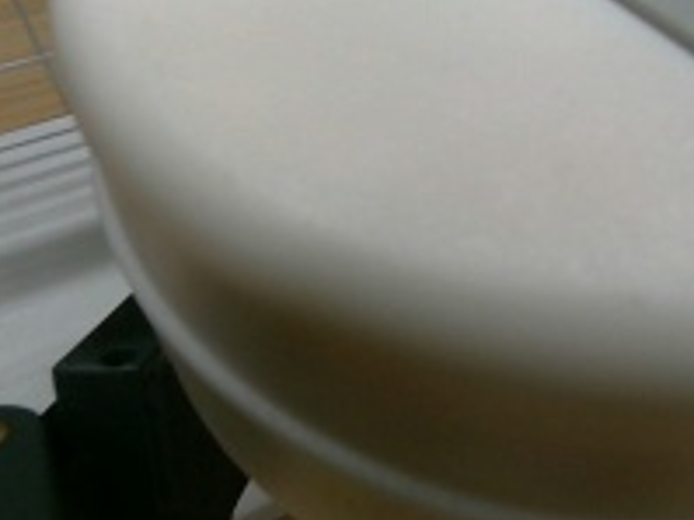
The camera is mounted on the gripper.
Where along the depth axis is the container seen at <535, 204>, counting from the camera?
[A] 189mm
[B] 96mm
[C] 374mm
[D] 48mm
D
is the camera less than 60mm away from point <155, 434>
[A] Yes
[B] No
B
How much larger is the depth of point <19, 50> than that of point <650, 277>?
[A] 137mm
[B] 270mm
B
How far does point <40, 99> lie from the point of view of this shot?
[A] 415mm
[B] 291mm
B
Need depth of point <197, 225> from the camera.
[A] 55mm
[B] 35mm
A
